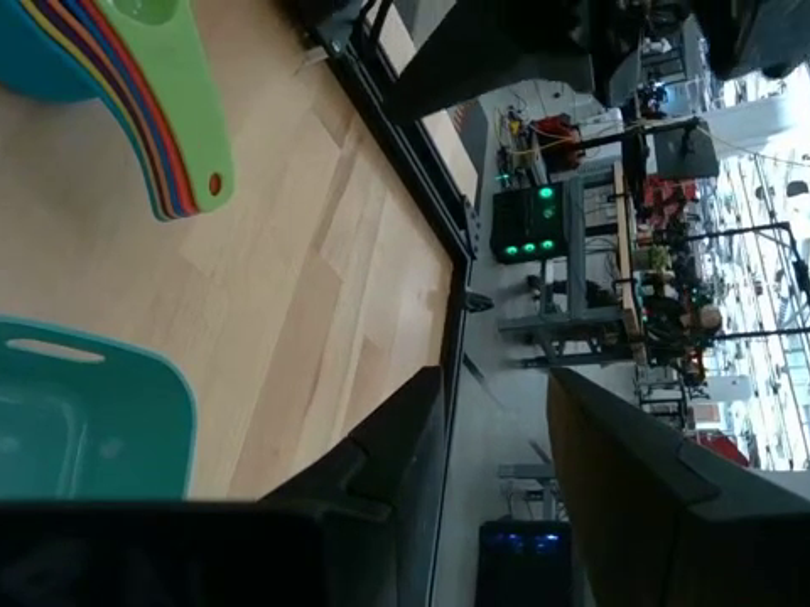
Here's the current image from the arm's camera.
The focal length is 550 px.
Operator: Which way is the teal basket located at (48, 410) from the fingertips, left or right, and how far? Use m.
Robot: left 0.179 m
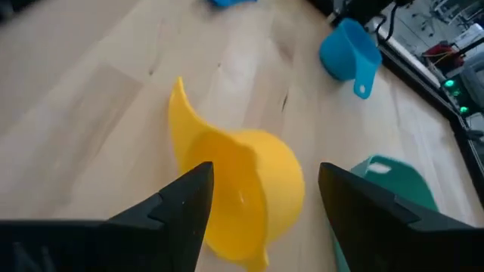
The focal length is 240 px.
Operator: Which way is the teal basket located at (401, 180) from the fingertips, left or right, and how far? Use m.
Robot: right 0.163 m
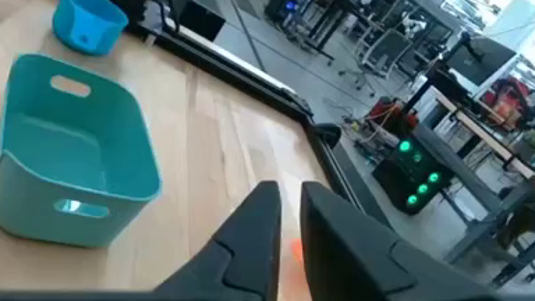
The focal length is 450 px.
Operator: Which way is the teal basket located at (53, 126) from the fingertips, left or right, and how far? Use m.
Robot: left 0.176 m
